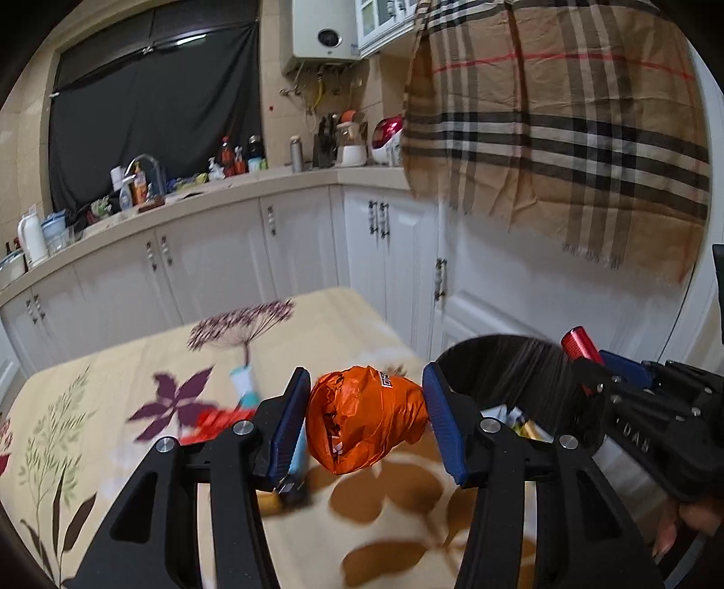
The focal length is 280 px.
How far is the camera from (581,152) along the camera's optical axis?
258mm

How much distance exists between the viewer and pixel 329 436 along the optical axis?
99 millimetres

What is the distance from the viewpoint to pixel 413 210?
74.5cm

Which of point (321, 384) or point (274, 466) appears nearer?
point (274, 466)

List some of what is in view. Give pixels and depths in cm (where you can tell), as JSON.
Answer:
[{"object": "bin", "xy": [502, 367], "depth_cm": 43.0}, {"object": "red bottle", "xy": [582, 345], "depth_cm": 15.8}, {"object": "crumpled orange plastic wrapper", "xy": [362, 419], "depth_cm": 9.7}, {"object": "red packet", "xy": [213, 422], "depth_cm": 16.9}, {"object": "flowered tablecloth", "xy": [113, 408]}]

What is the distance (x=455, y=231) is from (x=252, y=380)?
0.554 metres

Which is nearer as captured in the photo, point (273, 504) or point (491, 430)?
point (491, 430)

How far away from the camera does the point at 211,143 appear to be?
3.966 feet

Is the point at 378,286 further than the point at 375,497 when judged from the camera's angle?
Yes

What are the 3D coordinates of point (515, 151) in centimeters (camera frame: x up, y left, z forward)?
(24.6, -24.1, 35.2)

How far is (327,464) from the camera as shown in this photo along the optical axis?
9.4 cm

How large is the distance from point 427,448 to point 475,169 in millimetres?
472

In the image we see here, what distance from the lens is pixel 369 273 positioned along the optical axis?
1.116 meters

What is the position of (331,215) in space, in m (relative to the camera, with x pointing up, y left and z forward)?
(0.378, 0.149, 1.137)

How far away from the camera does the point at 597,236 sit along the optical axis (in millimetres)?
289

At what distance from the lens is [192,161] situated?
1199 millimetres

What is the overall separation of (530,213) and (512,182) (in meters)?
0.059

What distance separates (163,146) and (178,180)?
0.251m
